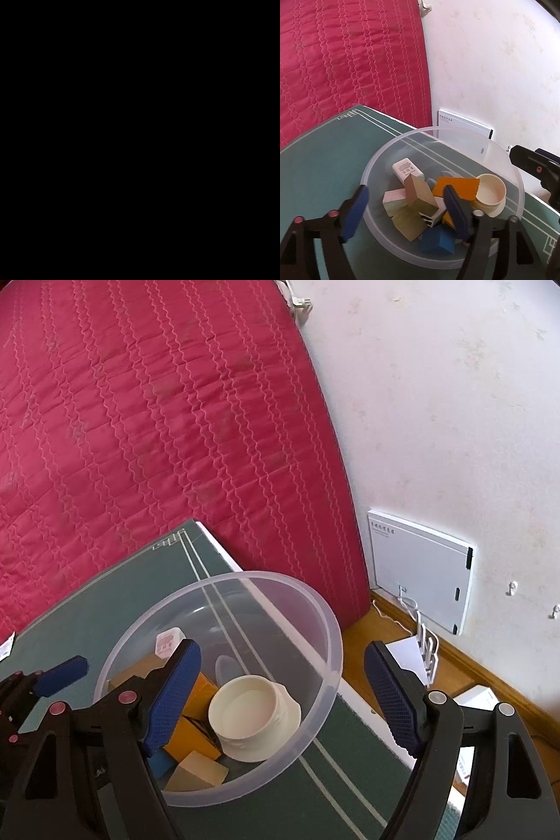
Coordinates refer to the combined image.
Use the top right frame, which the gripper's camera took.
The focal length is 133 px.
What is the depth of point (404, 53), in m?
0.566
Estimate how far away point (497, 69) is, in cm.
43.5
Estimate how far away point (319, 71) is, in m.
0.368
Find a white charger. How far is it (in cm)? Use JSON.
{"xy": [405, 170], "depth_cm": 18.6}
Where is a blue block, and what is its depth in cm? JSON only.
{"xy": [437, 240], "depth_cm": 10.8}
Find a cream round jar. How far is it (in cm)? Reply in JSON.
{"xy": [491, 194], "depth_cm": 13.5}
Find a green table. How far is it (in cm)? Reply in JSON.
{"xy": [304, 172], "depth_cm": 23.6}
